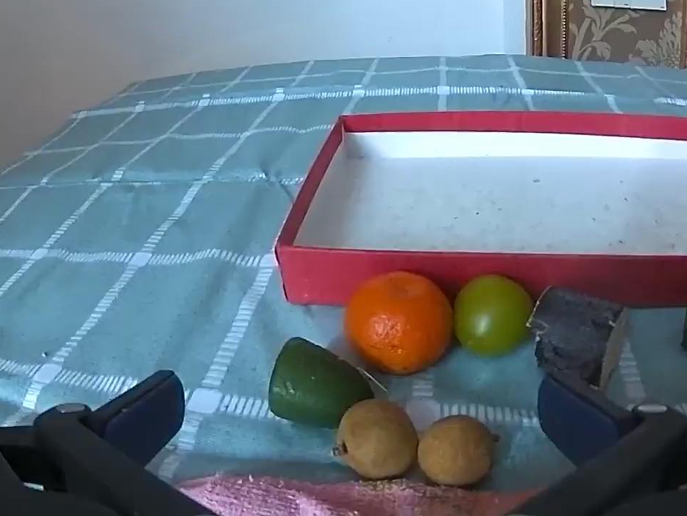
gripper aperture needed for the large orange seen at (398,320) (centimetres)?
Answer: 4cm
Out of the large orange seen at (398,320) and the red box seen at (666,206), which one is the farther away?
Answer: My answer is the red box.
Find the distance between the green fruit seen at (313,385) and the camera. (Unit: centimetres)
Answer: About 18cm.
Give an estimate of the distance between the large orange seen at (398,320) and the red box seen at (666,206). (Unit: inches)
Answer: It's about 9in.
